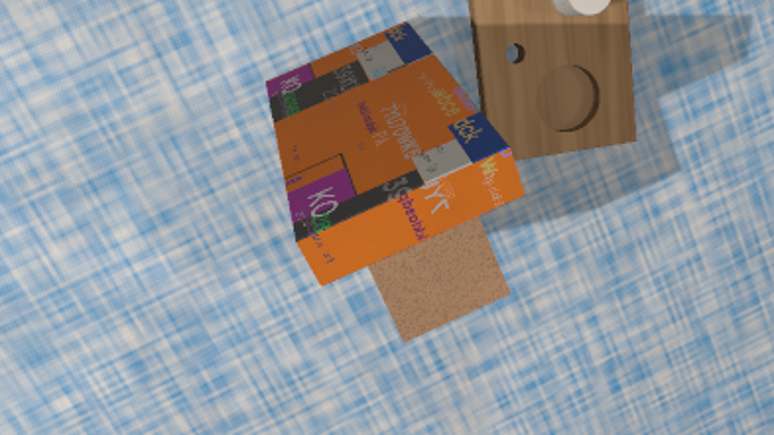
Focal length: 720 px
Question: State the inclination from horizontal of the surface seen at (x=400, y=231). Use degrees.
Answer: 19 deg.

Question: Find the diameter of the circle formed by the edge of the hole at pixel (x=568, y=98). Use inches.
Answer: 1.2 inches.

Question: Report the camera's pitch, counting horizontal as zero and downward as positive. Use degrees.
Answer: 75 deg.

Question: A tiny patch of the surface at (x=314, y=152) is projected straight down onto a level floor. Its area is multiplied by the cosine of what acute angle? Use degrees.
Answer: 71 deg.

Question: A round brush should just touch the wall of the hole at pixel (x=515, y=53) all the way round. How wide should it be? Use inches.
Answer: 0.4 inches.

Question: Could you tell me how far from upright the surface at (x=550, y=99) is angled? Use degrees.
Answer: 90 deg.

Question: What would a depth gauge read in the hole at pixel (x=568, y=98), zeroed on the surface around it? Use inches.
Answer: 0.3 inches.

